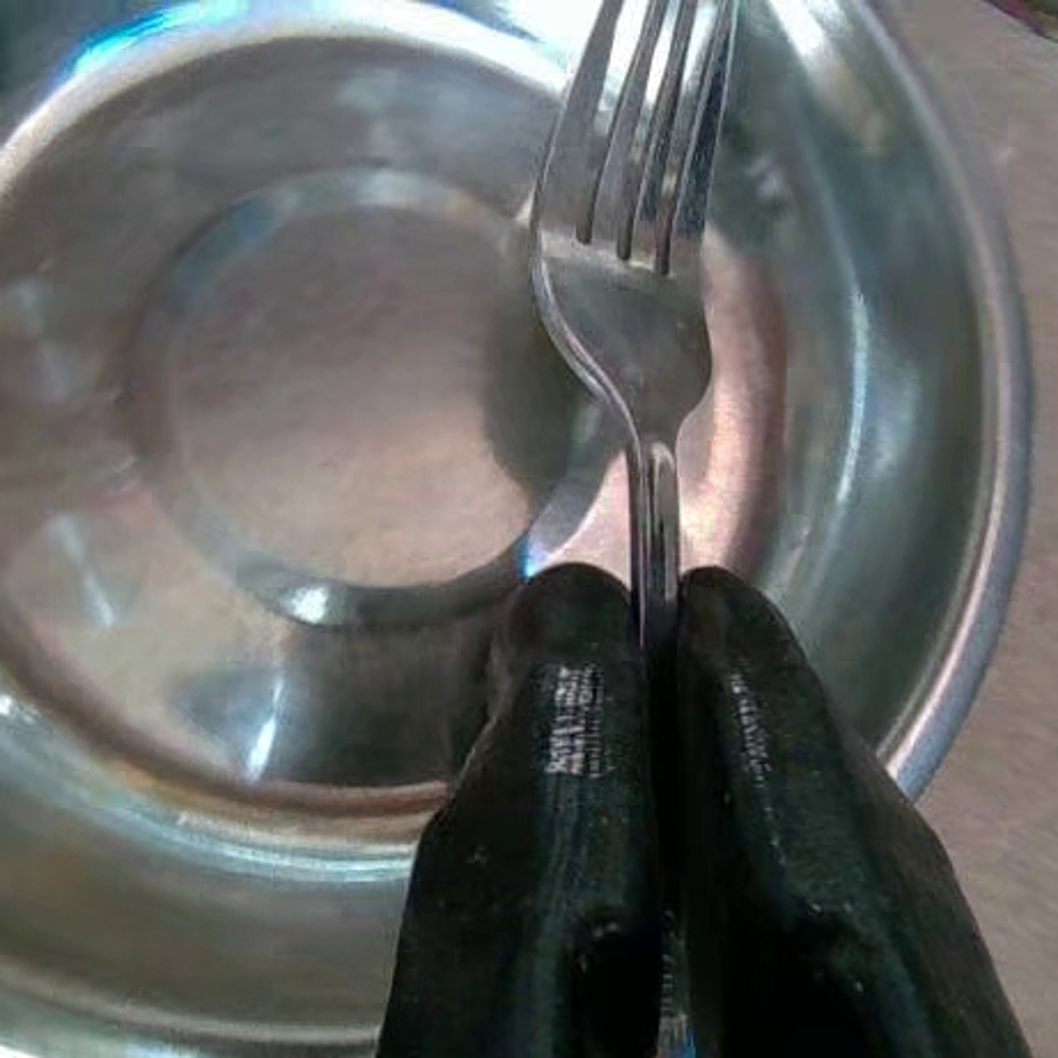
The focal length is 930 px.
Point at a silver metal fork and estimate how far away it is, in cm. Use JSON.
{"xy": [625, 170], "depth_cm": 12.1}
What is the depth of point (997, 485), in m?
0.140
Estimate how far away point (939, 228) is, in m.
0.150
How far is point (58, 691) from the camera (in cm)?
12.2
